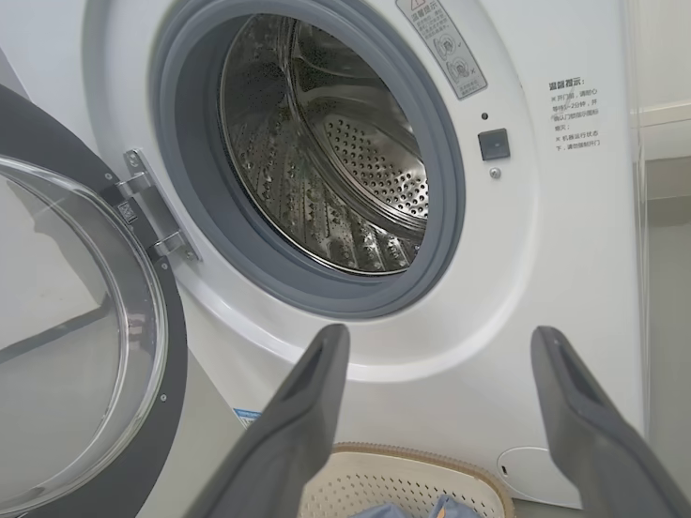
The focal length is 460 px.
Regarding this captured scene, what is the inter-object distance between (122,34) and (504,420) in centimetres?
53.9

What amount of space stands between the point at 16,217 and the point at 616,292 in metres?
0.557

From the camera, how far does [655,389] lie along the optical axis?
2.017 ft

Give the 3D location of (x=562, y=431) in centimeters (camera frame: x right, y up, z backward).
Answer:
(3.9, -3.1, -7.6)

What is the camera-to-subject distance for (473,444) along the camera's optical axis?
51.4cm

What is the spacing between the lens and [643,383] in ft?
1.208

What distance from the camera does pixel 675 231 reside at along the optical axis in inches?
38.14

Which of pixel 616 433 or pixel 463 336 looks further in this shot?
pixel 463 336

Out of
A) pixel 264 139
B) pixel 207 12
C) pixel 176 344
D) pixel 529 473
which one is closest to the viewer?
pixel 207 12

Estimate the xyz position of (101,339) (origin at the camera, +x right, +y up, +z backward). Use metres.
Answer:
(-0.259, -0.088, -0.537)

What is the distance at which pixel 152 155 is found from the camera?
55.6 cm

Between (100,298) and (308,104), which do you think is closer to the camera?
(100,298)

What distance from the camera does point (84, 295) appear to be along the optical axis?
0.533 meters

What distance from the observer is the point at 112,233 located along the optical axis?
552 mm

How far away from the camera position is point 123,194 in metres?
0.561

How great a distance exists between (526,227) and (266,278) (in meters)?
0.322

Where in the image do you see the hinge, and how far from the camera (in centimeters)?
(149, 209), 58.6 centimeters
